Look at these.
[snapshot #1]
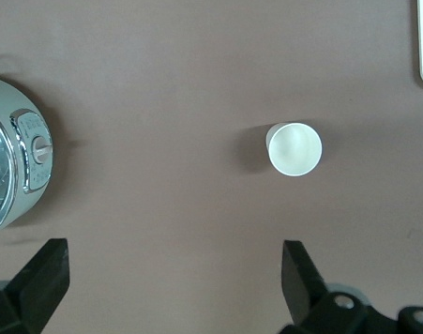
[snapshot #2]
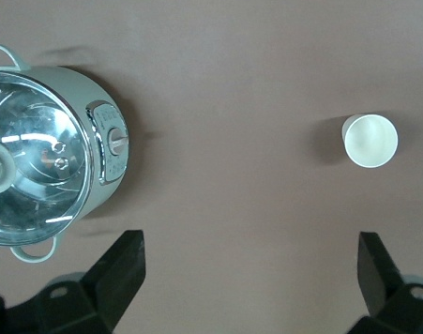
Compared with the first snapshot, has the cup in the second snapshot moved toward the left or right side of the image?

right

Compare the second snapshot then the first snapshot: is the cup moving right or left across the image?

left

